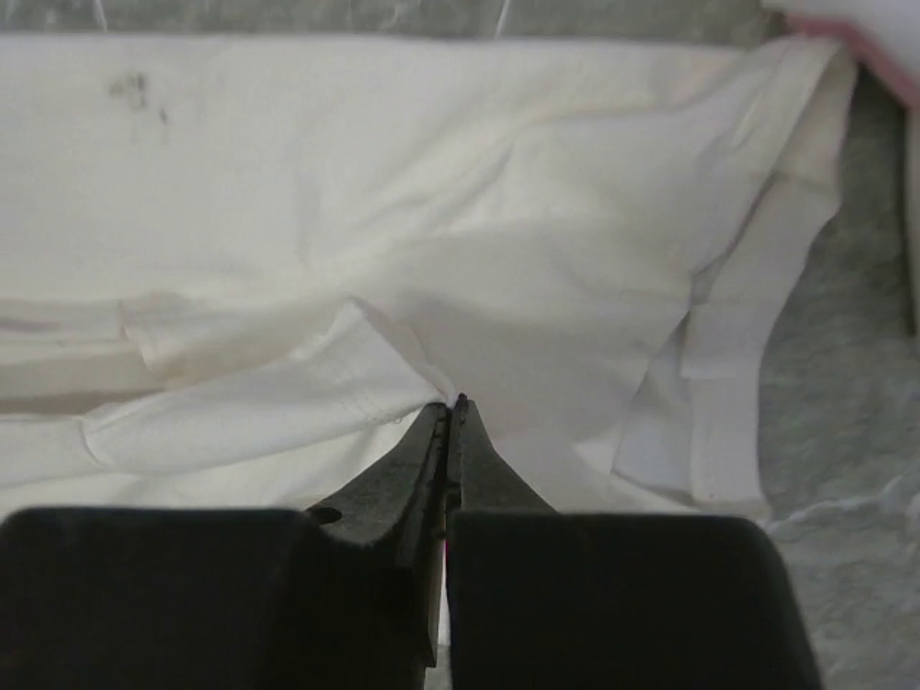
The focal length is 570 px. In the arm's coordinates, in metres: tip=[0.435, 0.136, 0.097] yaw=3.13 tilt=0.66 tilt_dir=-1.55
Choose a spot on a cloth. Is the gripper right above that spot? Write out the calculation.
Cloth: pixel (276, 245)
Going straight down, the gripper lands at: (465, 349)
Error right in the picture ≈ -0.074 m
Error up in the picture ≈ 0.040 m
Picture right, in the arm's axes = (cos(yaw), sin(yaw)) = (cos(3.13), sin(3.13)) = (-1.000, 0.012)
Picture up, in the arm's axes = (-sin(yaw), cos(yaw)) = (-0.012, -1.000)
Move = error right · picture right + error up · picture up = -0.074 · (-1.000, 0.012) + 0.040 · (-0.012, -1.000) = (0.074, -0.041) m
Target = tip + move = (0.435, 0.136) + (0.074, -0.041) = (0.509, 0.095) m
Distance to move = √(0.074² + (-0.041)²) = 0.085 m
Lined up (within 0.02 m)? 0.085 ≥ 0.02, so no
